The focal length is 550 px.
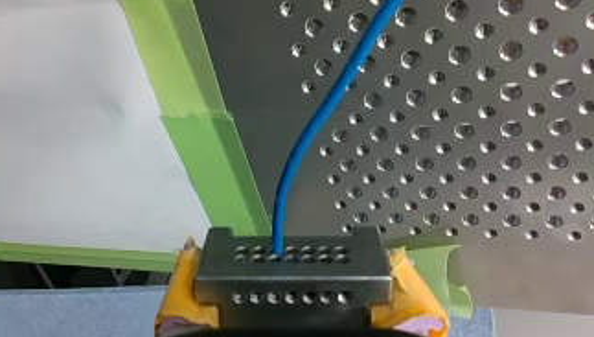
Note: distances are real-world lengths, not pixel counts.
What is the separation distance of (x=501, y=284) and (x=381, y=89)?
0.153 m

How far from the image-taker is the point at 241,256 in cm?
11.6

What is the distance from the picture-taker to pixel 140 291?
430 millimetres

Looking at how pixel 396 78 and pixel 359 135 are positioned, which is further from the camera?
pixel 359 135

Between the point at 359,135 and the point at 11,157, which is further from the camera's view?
the point at 11,157

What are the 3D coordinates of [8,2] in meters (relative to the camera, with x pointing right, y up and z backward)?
(-0.153, 0.088, -0.295)

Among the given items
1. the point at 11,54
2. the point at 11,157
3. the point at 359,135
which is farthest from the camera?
the point at 11,157

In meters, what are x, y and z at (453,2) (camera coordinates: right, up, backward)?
(0.063, 0.067, -0.230)

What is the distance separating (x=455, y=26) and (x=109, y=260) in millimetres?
335

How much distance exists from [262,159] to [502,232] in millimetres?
140

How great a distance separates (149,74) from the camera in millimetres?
297

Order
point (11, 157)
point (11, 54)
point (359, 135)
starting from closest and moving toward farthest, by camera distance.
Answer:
point (359, 135) < point (11, 54) < point (11, 157)

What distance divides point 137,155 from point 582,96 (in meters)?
0.246

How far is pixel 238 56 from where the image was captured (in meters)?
0.275

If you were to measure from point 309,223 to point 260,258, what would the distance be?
0.231m

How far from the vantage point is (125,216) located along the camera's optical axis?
39.7 cm

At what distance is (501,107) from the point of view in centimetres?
25.5

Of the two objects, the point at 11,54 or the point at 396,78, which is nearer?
the point at 396,78

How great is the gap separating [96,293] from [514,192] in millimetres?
325

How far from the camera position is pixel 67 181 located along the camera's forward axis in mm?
388

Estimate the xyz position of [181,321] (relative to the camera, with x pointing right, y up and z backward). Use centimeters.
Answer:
(-2.3, -3.0, -10.7)

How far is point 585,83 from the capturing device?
0.238 metres

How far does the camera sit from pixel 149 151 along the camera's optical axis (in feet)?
1.117
